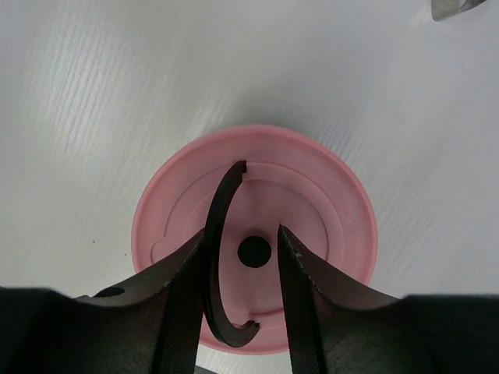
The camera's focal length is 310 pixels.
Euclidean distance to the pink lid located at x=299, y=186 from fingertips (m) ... 0.04
